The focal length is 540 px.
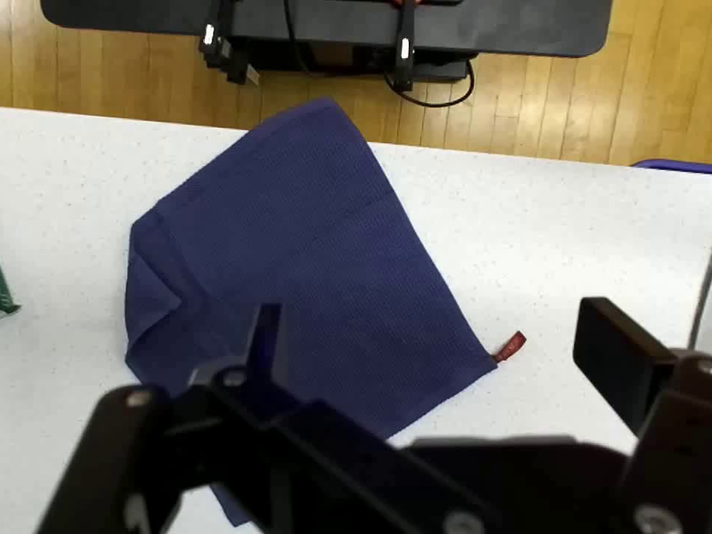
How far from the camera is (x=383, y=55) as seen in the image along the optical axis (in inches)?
26.40

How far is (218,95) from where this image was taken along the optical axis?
1.36 meters

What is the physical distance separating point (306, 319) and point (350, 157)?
17.1 centimetres

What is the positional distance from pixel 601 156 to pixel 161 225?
1.15 metres

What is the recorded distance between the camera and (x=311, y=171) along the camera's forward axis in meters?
0.53

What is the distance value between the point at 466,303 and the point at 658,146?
1045 mm

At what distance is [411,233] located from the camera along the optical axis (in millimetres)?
546

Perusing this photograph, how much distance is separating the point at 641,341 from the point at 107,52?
4.925ft

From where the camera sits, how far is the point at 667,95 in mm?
1318

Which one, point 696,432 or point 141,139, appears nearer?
point 696,432

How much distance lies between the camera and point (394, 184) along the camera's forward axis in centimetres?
53.9

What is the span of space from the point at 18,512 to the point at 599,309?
2.287ft

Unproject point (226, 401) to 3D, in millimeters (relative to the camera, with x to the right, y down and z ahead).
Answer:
(-26, 27, 107)

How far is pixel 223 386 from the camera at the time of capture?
111 millimetres

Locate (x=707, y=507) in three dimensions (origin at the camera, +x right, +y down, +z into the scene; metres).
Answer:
(0.045, 0.031, 0.073)

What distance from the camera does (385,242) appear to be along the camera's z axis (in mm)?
547

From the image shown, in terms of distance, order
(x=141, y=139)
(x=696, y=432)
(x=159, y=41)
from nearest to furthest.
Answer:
1. (x=696, y=432)
2. (x=141, y=139)
3. (x=159, y=41)

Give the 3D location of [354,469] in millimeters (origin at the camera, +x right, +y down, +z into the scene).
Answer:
(0, 31, 82)

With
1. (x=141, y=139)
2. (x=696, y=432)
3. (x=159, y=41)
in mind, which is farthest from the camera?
(x=159, y=41)

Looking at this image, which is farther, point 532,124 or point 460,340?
point 532,124

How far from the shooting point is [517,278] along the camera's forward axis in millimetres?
557

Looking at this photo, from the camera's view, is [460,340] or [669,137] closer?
[460,340]

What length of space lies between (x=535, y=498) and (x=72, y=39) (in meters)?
1.57
